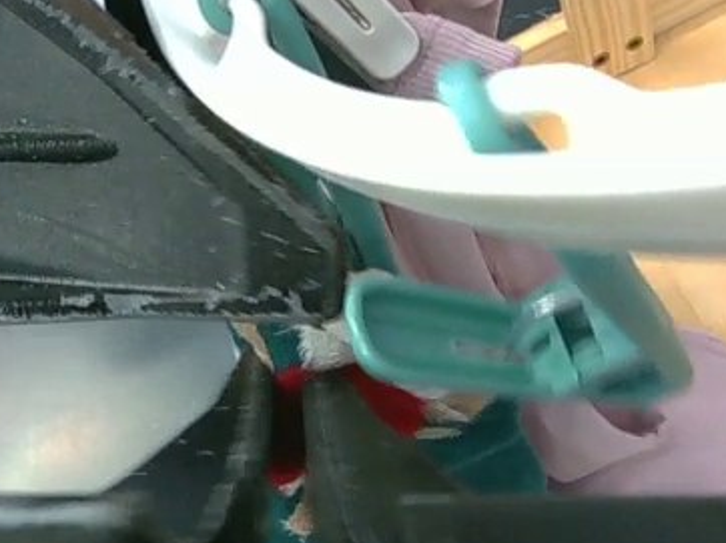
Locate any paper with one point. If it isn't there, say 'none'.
none
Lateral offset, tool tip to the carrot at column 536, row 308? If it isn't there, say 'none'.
none
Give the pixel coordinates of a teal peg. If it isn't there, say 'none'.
column 510, row 343
